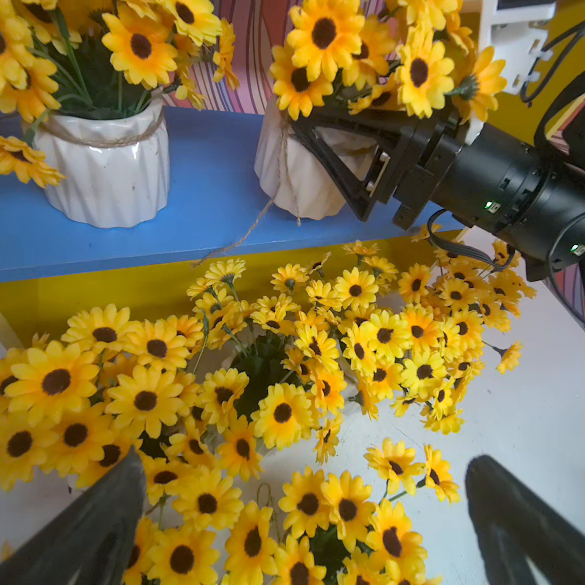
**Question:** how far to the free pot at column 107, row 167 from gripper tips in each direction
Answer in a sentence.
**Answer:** It's 12.8 centimetres to the left, 5.7 centimetres up and 16.2 centimetres forward.

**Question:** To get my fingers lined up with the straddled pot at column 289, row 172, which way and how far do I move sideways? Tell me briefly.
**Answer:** About 1.0 centimetres to the left, I think.

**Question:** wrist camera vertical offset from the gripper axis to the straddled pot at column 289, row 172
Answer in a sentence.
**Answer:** Go 5.0 centimetres up.

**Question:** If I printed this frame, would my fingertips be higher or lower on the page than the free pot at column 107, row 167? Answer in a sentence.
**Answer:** In the frame, the fingertips appear lower than the free pot at column 107, row 167.

